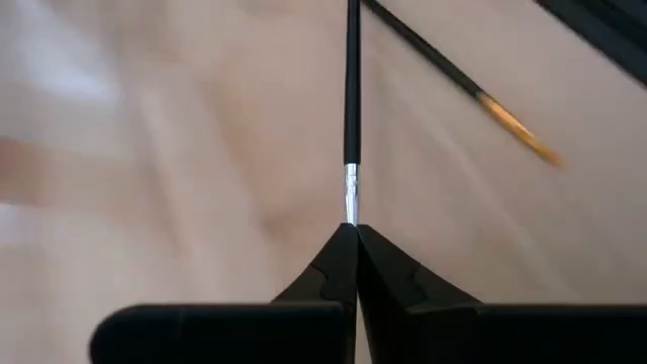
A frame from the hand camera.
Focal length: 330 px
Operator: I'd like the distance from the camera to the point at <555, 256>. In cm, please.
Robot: Approx. 10.8 centimetres
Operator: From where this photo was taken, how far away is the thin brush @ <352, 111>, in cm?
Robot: Approx. 14.1 centimetres
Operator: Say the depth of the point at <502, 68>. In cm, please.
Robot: Approx. 12.9 centimetres
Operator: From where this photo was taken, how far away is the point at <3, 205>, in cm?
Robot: Approx. 24.2 centimetres
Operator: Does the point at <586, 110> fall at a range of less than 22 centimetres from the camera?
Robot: Yes
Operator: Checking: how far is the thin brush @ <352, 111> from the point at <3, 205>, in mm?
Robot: Approx. 276 millimetres
